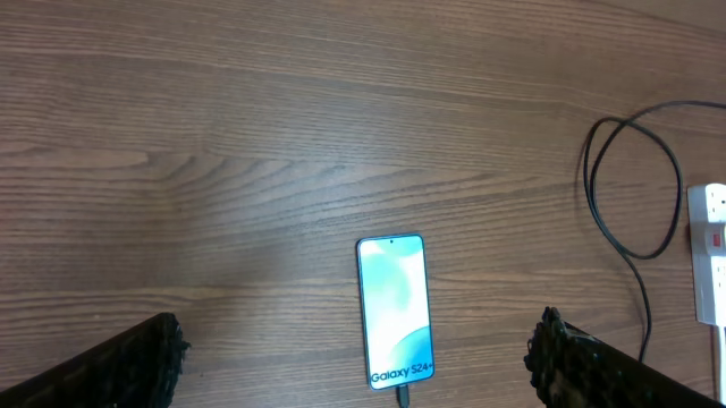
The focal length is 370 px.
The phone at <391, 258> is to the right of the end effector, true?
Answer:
yes
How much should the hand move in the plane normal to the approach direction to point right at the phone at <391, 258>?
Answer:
It's 0.031 meters right and 0.154 meters down.
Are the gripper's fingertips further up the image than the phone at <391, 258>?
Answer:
No.
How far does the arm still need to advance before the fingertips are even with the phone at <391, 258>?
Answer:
Close to 0.259 meters.
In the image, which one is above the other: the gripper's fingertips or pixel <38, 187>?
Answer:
Pixel <38, 187> appears above the gripper's fingertips in the image.
